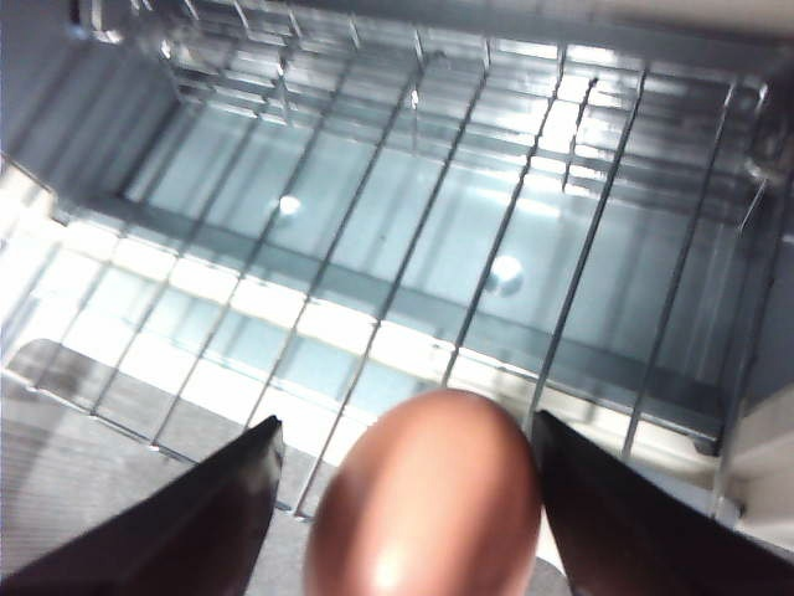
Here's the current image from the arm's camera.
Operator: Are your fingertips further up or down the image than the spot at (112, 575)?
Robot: Up.
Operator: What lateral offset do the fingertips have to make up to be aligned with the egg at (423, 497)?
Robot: Right by 0.2 cm.
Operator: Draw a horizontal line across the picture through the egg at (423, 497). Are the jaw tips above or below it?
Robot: Above.
